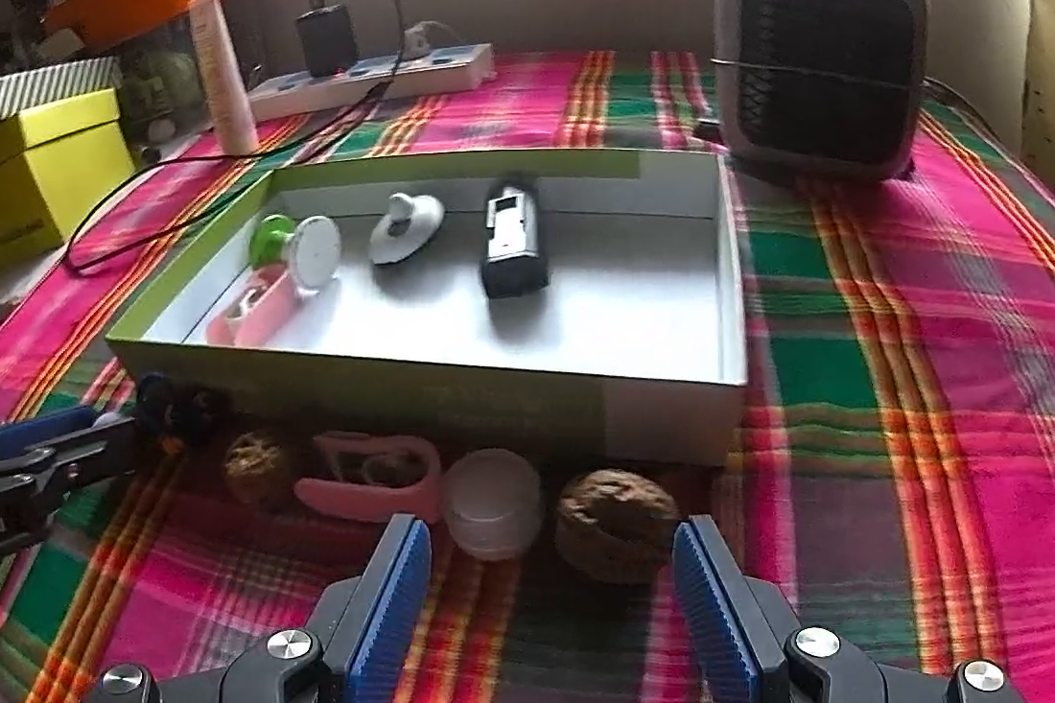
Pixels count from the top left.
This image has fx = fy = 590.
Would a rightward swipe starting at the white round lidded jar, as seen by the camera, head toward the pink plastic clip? no
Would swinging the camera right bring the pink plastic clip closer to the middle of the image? no
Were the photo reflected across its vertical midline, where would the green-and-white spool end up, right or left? right
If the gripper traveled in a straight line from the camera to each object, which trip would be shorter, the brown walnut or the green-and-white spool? the brown walnut
